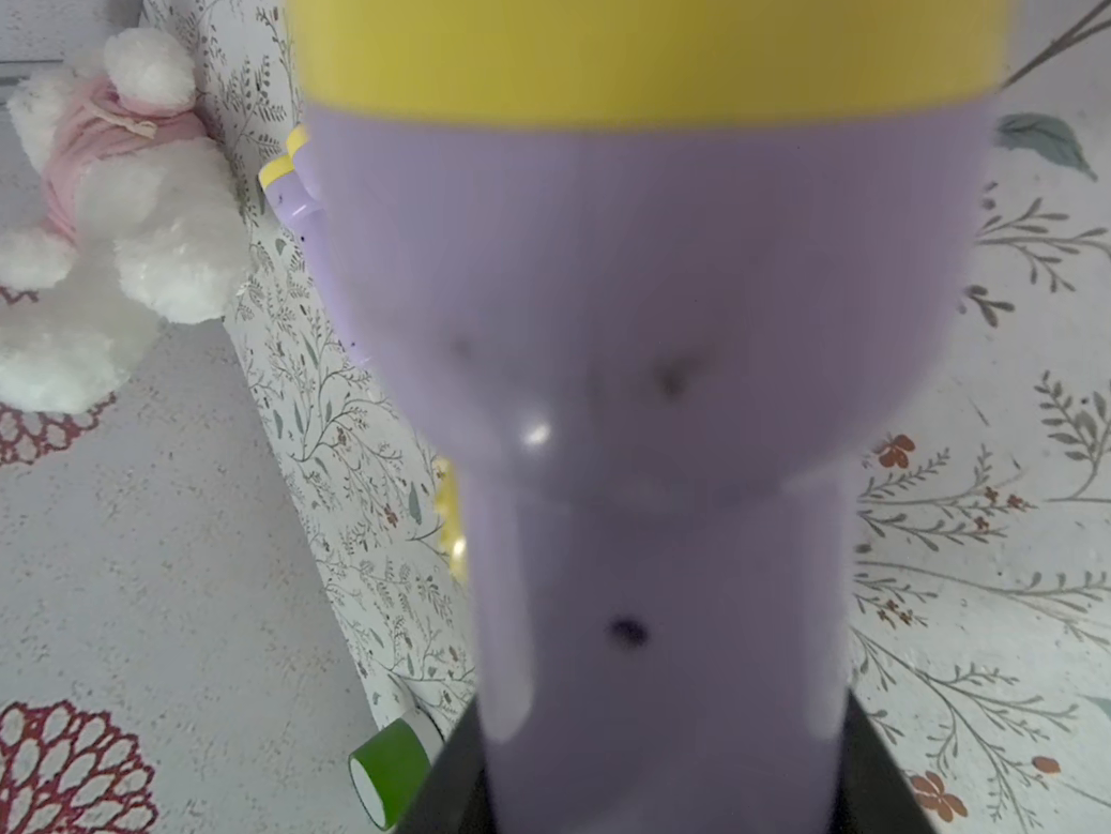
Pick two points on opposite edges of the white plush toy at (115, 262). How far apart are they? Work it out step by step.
Real size ≈ 25.1 cm
Edge pixels: (92, 406), (153, 29)
Apparent size = √((153 − 92)² + (406 − 29)²) = 382 px
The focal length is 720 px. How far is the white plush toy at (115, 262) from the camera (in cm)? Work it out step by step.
Distance = focal length × real size ÷ apparent size = 720 × 25.1 ÷ 382 = 47.3 cm
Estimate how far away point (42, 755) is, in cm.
60.7
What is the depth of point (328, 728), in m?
0.750
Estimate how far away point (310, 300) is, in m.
0.537
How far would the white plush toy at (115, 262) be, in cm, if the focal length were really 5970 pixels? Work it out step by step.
Distance = focal length × real size ÷ apparent size = 5970 × 25.1 ÷ 382 = 392.3 cm
